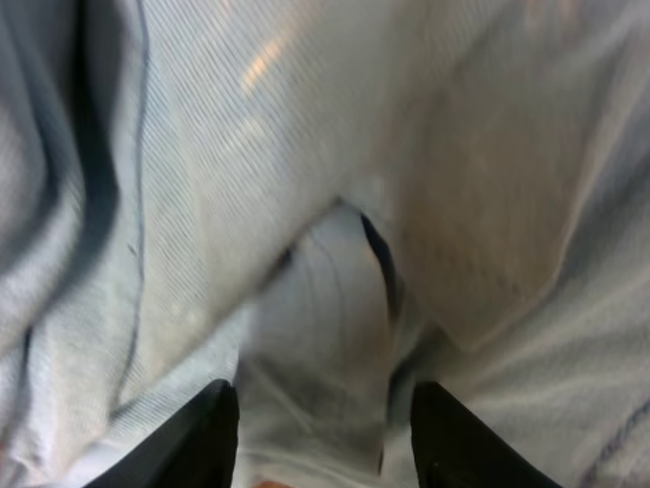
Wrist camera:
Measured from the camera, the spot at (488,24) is 7.4 cm away.
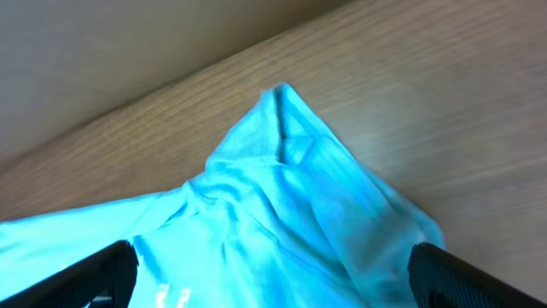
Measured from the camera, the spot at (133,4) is 19.1 cm away.
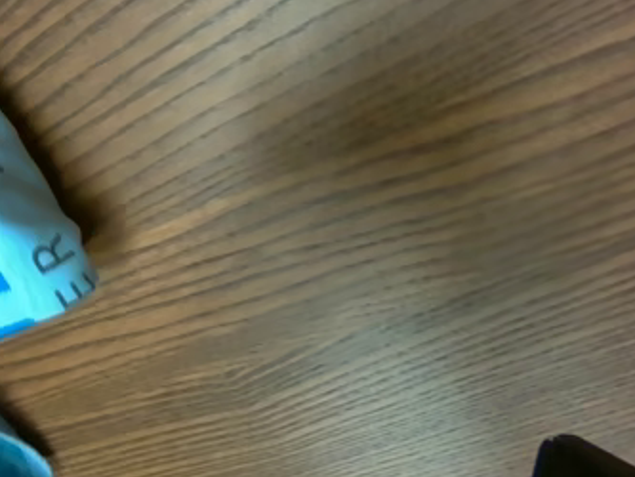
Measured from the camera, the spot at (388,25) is 22.1 cm away.
